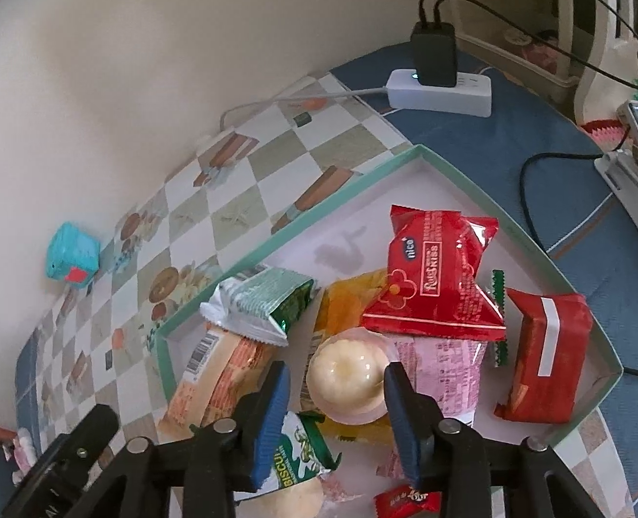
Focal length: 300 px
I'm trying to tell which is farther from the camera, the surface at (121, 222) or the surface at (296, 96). The surface at (121, 222)
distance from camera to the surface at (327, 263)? About 24.3 cm
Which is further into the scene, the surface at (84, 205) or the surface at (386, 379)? The surface at (84, 205)
